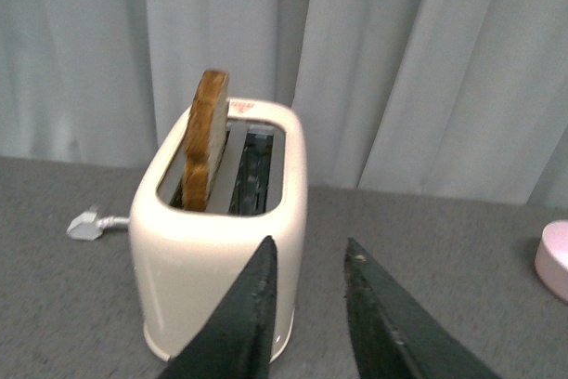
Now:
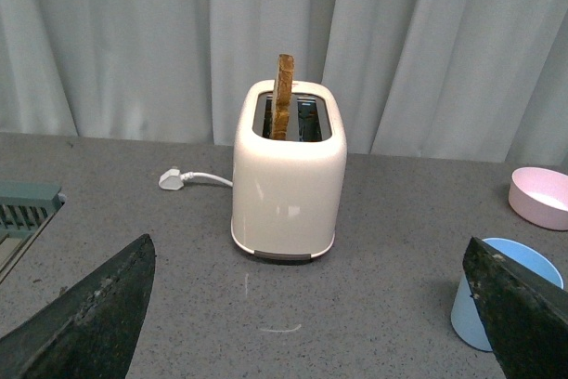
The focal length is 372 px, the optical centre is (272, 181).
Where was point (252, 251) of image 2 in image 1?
[167, 356]
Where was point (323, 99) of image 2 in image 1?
[283, 131]
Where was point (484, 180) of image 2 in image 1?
[502, 231]
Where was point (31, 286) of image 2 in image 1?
out of view
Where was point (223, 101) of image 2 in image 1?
[168, 118]
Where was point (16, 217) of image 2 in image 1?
out of view
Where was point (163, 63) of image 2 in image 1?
[89, 67]
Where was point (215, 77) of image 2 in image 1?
[157, 87]
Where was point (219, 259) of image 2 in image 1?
[121, 363]
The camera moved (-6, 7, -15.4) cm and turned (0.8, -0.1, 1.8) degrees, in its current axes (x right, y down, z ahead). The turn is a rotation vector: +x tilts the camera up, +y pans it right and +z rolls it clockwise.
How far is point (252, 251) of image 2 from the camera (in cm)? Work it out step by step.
Match in image 1: (167, 356)
Lens distortion: small
Without the rotation = (167, 356) rotated by (-0.8, 0.1, -1.8) degrees = (173, 366)
Parallax in y = 366 − 251 = 115 px
Pixels from centre = 366 − 181 = 185 px
Depth = (focal length × move down − pixels from centre × move ahead) / parallax = (372 × 7 − 185 × (-15.4)) / 115 = (2604 − (-2849)) / 115 = 5453 / 115 = 47.4 cm
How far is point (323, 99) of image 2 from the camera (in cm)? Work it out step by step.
Match in image 1: (283, 131)
Lens distortion: small
Without the rotation = (283, 131) rotated by (-0.8, 0.1, -1.8) degrees = (282, 136)
Parallax in x = 282 − 323 = -41 px
Pixels from centre = 282 − 272 = 10 px
Depth = (focal length × move right − pixels from centre × move ahead) / parallax = (372 × (-6) − 10 × (-15.4)) / (-41) = (-2232 − (-154)) / (-41) = -2078 / (-41) = 50.7 cm
